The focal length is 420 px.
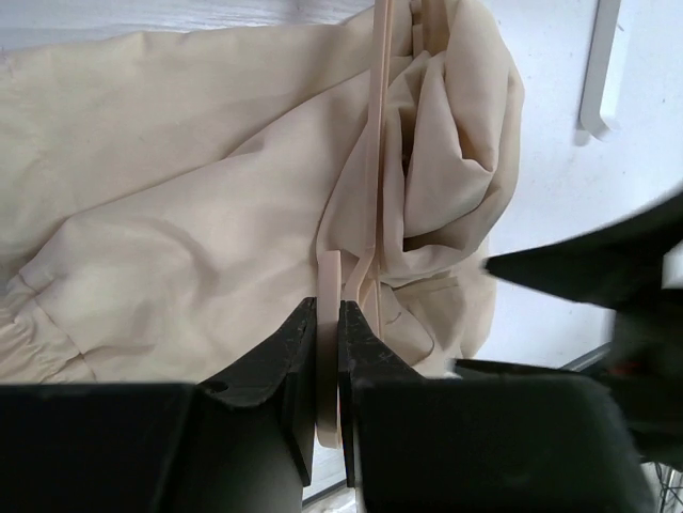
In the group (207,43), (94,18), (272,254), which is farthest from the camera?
(272,254)

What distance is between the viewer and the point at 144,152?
0.728 feet

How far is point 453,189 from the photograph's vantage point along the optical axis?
0.245 m

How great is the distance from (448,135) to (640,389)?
0.510 ft

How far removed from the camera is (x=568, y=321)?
49.5 centimetres

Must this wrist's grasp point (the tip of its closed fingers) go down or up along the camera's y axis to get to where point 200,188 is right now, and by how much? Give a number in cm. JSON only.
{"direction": "up", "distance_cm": 5.8}

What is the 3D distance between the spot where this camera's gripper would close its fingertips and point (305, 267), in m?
0.132

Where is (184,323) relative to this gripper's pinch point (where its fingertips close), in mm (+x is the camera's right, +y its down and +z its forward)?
(-88, 19, 94)

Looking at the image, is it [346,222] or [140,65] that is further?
[346,222]

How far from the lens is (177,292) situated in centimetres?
24.0

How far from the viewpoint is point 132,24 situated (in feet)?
0.674

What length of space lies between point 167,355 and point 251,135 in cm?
14.0

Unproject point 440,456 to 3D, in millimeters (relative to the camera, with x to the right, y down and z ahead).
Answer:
(7, 14, 30)

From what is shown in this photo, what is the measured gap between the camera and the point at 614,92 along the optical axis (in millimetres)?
394

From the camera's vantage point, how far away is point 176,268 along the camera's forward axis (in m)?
0.238

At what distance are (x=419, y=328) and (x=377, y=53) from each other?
0.187m

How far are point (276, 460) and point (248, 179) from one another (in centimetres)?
20.7

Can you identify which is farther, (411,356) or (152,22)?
(411,356)

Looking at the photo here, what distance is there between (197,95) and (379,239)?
138 mm

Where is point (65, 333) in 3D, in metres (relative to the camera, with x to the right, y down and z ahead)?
(-0.148, 0.038, 0.219)

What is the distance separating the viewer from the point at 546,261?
0.230 meters

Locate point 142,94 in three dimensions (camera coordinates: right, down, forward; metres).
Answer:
(-0.105, -0.087, 0.215)

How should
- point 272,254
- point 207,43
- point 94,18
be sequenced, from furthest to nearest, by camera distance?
point 272,254, point 207,43, point 94,18

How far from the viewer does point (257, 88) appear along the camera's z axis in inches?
9.61

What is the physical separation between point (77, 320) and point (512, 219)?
13.93 inches

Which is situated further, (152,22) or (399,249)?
(399,249)

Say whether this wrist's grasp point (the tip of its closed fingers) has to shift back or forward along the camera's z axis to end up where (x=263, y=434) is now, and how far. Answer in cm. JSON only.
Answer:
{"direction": "back", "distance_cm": 10.1}
